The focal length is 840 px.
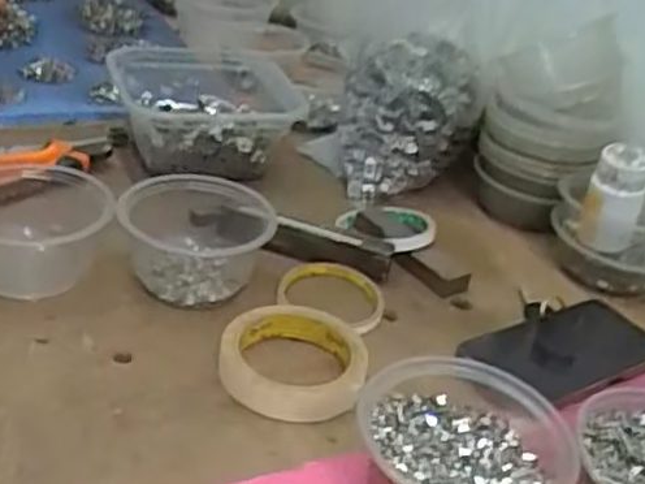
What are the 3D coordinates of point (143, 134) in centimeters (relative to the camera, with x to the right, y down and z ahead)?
(-16.2, -9.7, 75.6)

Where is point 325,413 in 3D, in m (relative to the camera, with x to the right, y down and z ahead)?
(0.002, 0.109, 0.532)

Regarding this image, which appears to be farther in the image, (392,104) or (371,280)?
(392,104)

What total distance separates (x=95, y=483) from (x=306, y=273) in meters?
0.265

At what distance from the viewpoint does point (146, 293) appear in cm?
61.9

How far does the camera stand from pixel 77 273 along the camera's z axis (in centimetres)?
63.0

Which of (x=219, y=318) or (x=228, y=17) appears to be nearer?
(x=219, y=318)

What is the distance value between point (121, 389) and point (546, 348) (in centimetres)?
40.1

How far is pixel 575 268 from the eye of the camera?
719 mm

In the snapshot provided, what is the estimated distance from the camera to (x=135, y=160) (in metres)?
0.801

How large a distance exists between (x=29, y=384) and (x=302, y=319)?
188 millimetres

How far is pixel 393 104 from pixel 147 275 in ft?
0.969

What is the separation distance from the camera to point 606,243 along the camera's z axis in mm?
702

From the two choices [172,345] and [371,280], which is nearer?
[172,345]

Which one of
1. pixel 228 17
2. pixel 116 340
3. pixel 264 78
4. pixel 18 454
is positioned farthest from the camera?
pixel 228 17

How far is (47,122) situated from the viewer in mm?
820

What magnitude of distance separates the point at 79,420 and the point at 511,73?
515 mm

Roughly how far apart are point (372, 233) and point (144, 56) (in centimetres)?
32.4

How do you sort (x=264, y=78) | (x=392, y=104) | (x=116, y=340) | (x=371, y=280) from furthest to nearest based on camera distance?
(x=264, y=78) → (x=392, y=104) → (x=371, y=280) → (x=116, y=340)

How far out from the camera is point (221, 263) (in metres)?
0.648

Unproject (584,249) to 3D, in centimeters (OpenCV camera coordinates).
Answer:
(21.8, 0.6, 70.4)

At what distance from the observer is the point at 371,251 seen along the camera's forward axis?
2.228 ft

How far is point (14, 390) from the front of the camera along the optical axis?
51.5 cm
